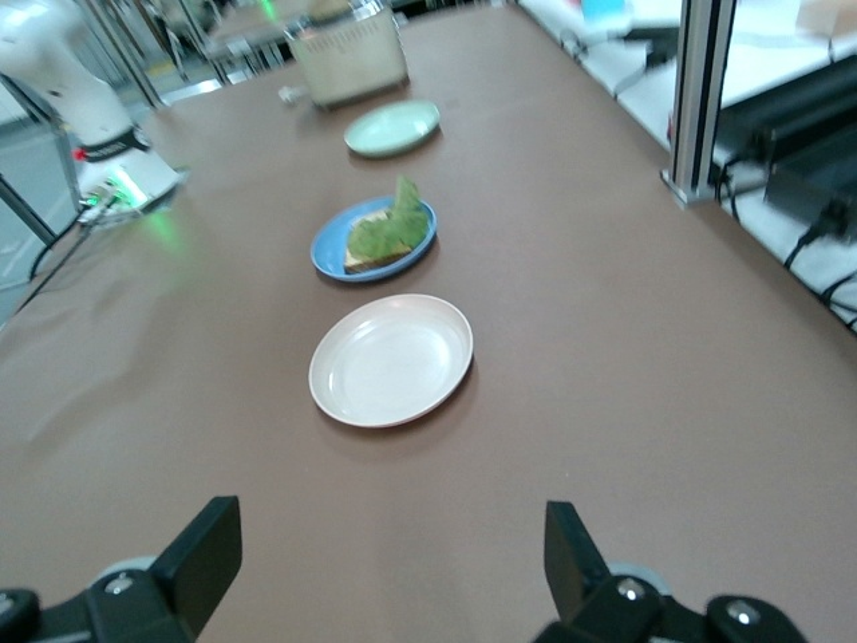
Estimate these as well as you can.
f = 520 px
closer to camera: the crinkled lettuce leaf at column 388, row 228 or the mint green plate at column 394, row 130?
crinkled lettuce leaf

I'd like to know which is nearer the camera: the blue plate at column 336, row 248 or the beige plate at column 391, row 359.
beige plate

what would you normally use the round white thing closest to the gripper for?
it's a plate, normally used for serving food.

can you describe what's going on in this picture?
three plates are lined up on a brown table, and the middle blue one holds a slice of bread with a green leaf on it. a boxy beige appliance sits behind them, with a white robot arm off to the left. two black gripper fingers poke in at the bottom of the view.

